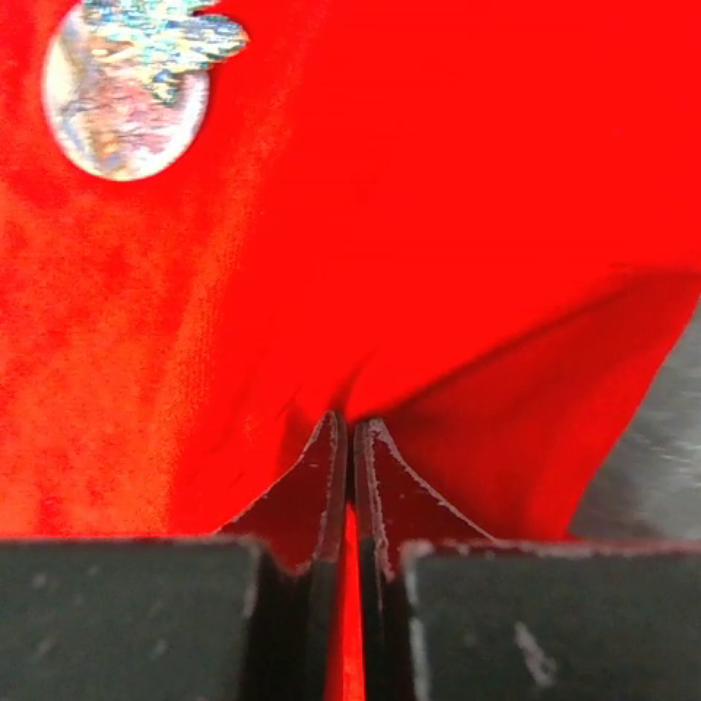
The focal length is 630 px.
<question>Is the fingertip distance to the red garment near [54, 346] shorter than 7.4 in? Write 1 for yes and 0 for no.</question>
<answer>1</answer>
